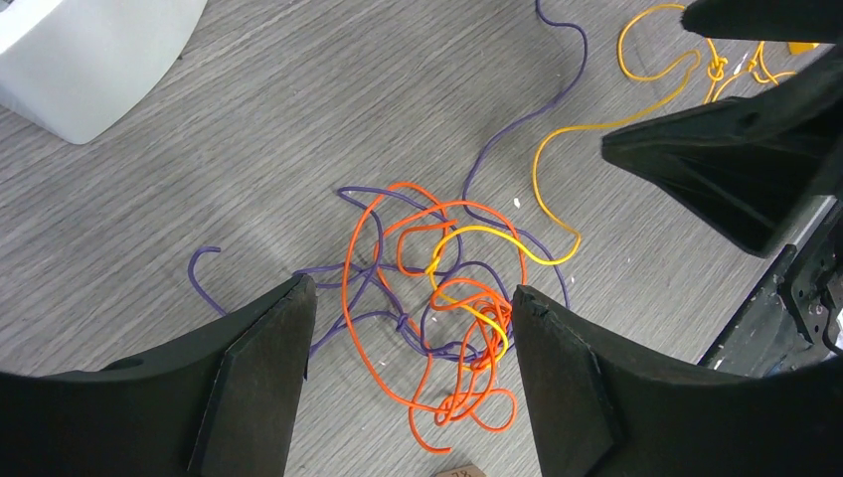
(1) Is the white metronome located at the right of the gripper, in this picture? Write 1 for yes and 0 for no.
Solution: 0
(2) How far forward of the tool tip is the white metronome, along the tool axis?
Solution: 4 cm in the pointing direction.
